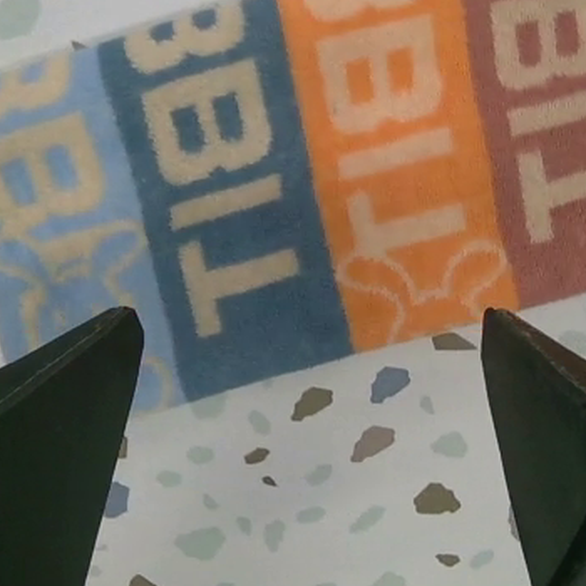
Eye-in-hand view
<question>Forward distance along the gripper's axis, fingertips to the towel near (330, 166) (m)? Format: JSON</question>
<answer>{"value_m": 0.085}</answer>
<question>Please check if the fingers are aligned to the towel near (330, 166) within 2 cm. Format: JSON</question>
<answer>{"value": false}</answer>
